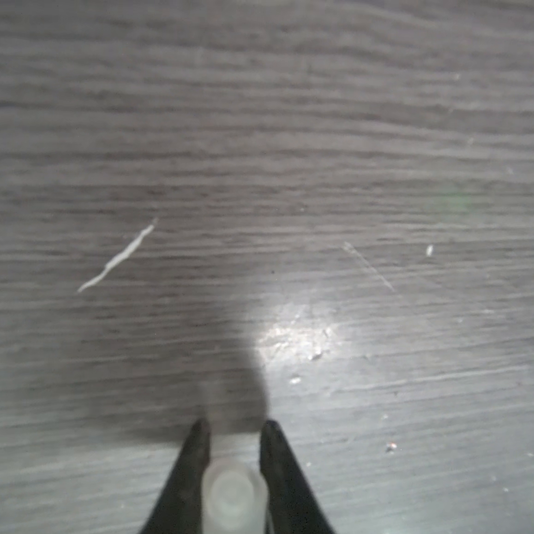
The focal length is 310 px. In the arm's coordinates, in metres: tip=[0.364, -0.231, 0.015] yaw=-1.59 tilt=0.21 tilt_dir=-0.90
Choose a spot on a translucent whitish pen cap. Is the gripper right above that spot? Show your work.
Translucent whitish pen cap: at (235, 489)
Where the gripper would land: (230, 443)
Error right in the image ≈ -0.002 m
Error up in the image ≈ 0.005 m (measured parallel to the ground, though from here the point appears below the landing spot)
Image right, in the arm's axes = (cos(yaw), sin(yaw)) = (cos(-1.59), sin(-1.59)) = (-0.019, -1.000)
Image up, in the arm's axes = (-sin(yaw), cos(yaw)) = (1.000, -0.019)
Move = error right · image right + error up · image up = -0.002 · (-0.019, -1.000) + 0.005 · (1.000, -0.019) = (0.005, 0.002) m
Target = tip + move = (0.364, -0.231) + (0.005, 0.002) = (0.369, -0.229) m
Distance to move = √(0.005² + 0.002²) = 0.005 m
Lined up (within 0.02 m)? 0.005 < 0.02, so yes
